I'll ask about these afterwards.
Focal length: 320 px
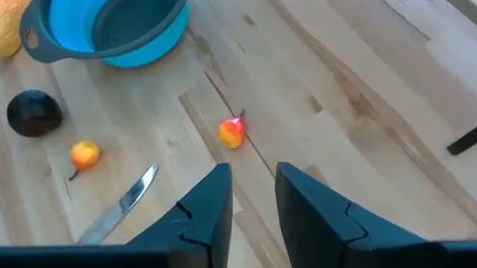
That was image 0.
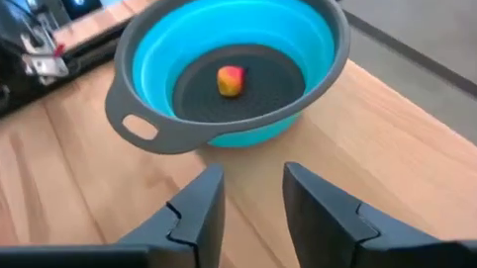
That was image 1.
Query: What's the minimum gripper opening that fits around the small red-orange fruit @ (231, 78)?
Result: about 27 mm
